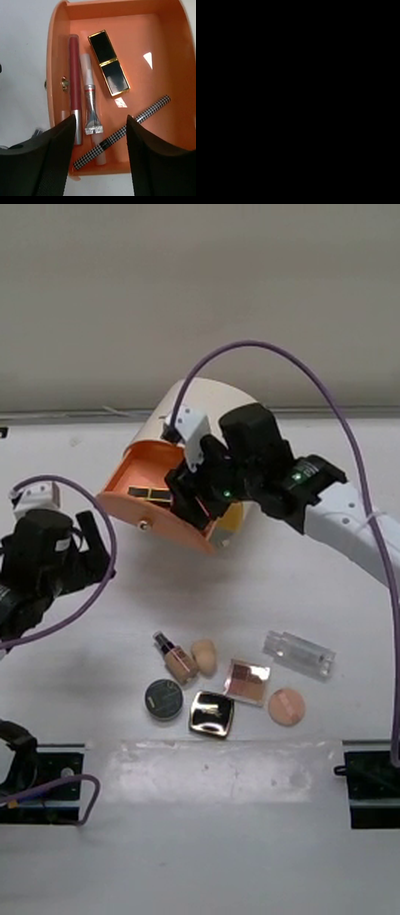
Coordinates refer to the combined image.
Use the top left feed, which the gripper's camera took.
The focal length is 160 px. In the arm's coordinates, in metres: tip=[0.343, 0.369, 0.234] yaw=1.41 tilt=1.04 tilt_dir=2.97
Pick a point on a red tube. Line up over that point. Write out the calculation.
Red tube: pixel (74, 81)
Going straight down, the gripper lands at: (101, 119)
Gap right in the image ≈ -0.031 m
Gap up in the image ≈ 0.043 m
Image right, in the arm's axes = (cos(yaw), sin(yaw)) = (cos(1.41), sin(1.41)) = (0.160, 0.987)
Image up, in the arm's axes = (-sin(yaw), cos(yaw)) = (-0.987, 0.160)
Move = gap right · image right + gap up · image up = -0.031 · (0.160, 0.987) + 0.043 · (-0.987, 0.160) = (-0.047, -0.024) m
Target = tip + move = (0.343, 0.369) + (-0.047, -0.024) = (0.296, 0.345) m
Distance to move = √((-0.047)² + (-0.024)²) = 0.053 m
Lined up to begin with (within 0.02 m)? 0.053 ≥ 0.02, so no
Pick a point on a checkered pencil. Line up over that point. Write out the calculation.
Checkered pencil: pixel (148, 110)
Going straight down, the gripper lands at: (101, 119)
Gap right in the image ≈ 0.054 m
Gap up in the image ≈ 0.010 m
Image right, in the arm's axes = (cos(yaw), sin(yaw)) = (cos(1.41), sin(1.41)) = (0.160, 0.987)
Image up, in the arm's axes = (-sin(yaw), cos(yaw)) = (-0.987, 0.160)
Move = gap right · image right + gap up · image up = 0.054 · (0.160, 0.987) + 0.010 · (-0.987, 0.160) = (-0.001, 0.055) m
Target = tip + move = (0.343, 0.369) + (-0.001, 0.055) = (0.342, 0.424) m
Distance to move = √((-0.001)² + 0.055²) = 0.055 m
Lined up to begin with (within 0.02 m)? 0.055 ≥ 0.02, so no
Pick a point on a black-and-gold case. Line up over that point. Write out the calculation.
Black-and-gold case: pixel (109, 63)
Going straight down, the gripper lands at: (101, 119)
Gap right in the image ≈ 0.008 m
Gap up in the image ≈ 0.060 m
Image right, in the arm's axes = (cos(yaw), sin(yaw)) = (cos(1.41), sin(1.41)) = (0.160, 0.987)
Image up, in the arm's axes = (-sin(yaw), cos(yaw)) = (-0.987, 0.160)
Move = gap right · image right + gap up · image up = 0.008 · (0.160, 0.987) + 0.060 · (-0.987, 0.160) = (-0.058, 0.017) m
Target = tip + move = (0.343, 0.369) + (-0.058, 0.017) = (0.285, 0.386) m
Distance to move = √((-0.058)² + 0.017²) = 0.060 m
Lined up to begin with (within 0.02 m)? 0.060 ≥ 0.02, so no
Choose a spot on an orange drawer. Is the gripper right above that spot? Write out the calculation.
Orange drawer: pixel (172, 81)
Going straight down, the gripper lands at: (101, 119)
Gap right in the image ≈ 0.084 m
Gap up in the image ≈ 0.044 m
Image right, in the arm's axes = (cos(yaw), sin(yaw)) = (cos(1.41), sin(1.41)) = (0.160, 0.987)
Image up, in the arm's axes = (-sin(yaw), cos(yaw)) = (-0.987, 0.160)
Move = gap right · image right + gap up · image up = 0.084 · (0.160, 0.987) + 0.044 · (-0.987, 0.160) = (-0.030, 0.090) m
Target = tip + move = (0.343, 0.369) + (-0.030, 0.090) = (0.313, 0.459) m
Distance to move = √((-0.030)² + 0.090²) = 0.095 m
Lined up (within 0.02 m)? 0.095 ≥ 0.02, so no
